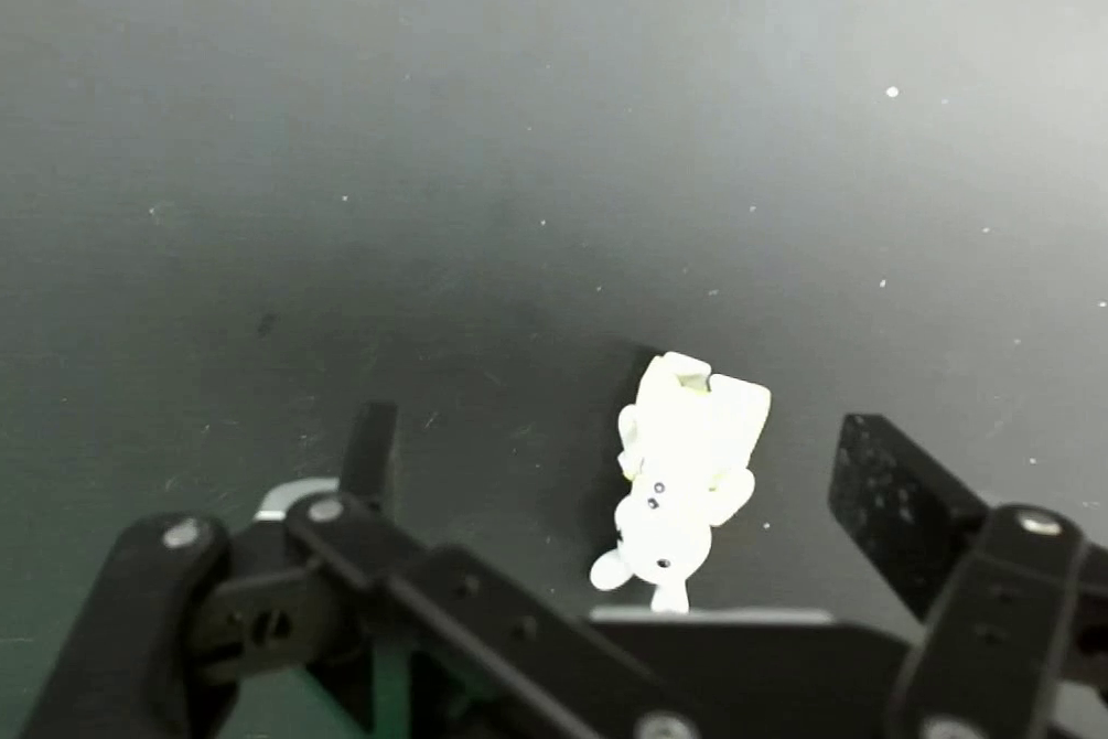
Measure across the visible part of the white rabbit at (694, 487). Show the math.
True size ≈ 4.2 cm
Opposite edges: (622, 473), (749, 498)
Size in the image = √((749 − 622)² + (498 − 473)²) = 129 px
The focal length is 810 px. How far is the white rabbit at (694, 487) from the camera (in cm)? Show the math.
Depth = focal length × true size / size in the image = 810 × 4.2 / 129 = 26.4 cm
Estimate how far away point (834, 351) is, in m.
0.272
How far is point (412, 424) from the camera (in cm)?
28.8
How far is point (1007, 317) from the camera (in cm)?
26.5
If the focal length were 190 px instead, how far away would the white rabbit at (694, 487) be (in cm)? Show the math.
Depth = focal length × true size / size in the image = 190 × 4.2 / 129 = 6.2 cm
